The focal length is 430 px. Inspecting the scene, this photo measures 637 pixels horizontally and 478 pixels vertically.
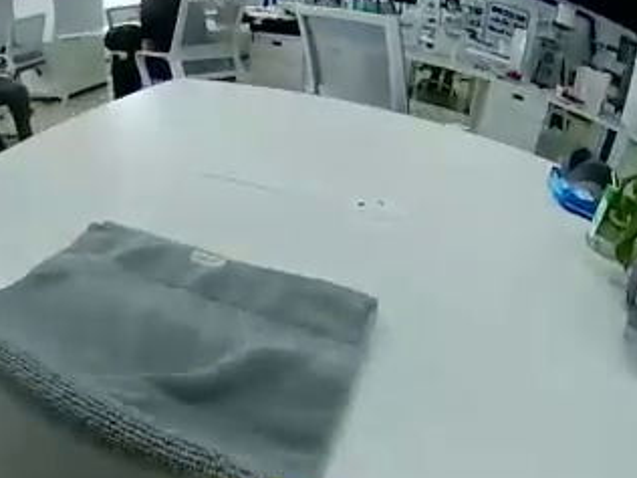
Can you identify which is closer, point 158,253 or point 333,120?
point 158,253

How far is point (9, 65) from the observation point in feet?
9.605

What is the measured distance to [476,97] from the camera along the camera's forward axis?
8.901ft

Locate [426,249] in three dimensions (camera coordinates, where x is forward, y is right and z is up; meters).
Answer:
(0.526, 0.136, -0.010)

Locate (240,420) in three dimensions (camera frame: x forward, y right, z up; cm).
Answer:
(27.8, -5.2, -12.8)

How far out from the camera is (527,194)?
2.509 feet

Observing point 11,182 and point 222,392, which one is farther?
point 11,182

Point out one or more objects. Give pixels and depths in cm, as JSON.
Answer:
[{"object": "towel", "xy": [180, 339], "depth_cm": 32.9}, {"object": "table", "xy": [543, 410], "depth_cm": 32.9}]

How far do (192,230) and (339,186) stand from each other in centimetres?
24.8

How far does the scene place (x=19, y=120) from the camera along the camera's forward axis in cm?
230.0

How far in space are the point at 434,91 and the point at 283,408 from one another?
17.746ft

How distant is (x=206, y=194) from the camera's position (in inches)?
22.37

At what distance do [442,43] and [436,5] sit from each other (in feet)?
13.233

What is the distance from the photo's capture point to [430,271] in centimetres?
48.5

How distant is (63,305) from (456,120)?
4.562 meters

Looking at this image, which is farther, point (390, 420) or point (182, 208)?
point (182, 208)

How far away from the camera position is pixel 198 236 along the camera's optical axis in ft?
1.565

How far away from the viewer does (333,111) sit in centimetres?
100.7
